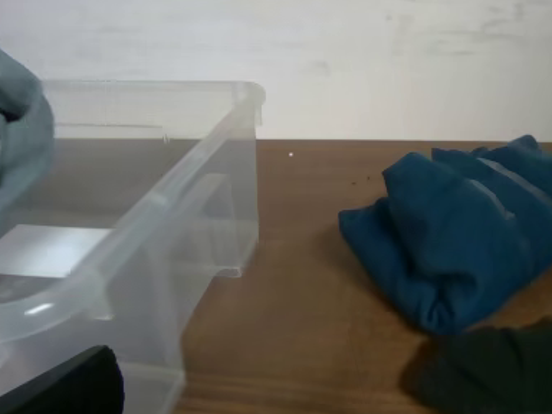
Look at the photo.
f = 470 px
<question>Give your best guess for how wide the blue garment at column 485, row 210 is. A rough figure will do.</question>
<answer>11 centimeters</answer>
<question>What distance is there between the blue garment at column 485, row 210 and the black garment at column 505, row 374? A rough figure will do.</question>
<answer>10 centimeters</answer>
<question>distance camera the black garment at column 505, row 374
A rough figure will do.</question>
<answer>26 centimeters</answer>
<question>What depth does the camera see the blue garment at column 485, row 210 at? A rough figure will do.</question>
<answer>31 centimeters</answer>
